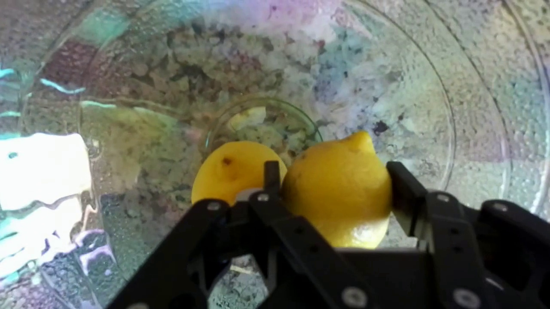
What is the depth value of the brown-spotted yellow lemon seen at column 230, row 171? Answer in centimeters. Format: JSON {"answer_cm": 17.3}
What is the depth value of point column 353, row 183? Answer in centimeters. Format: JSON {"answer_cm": 14.6}
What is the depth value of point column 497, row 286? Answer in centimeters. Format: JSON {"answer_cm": 8.2}
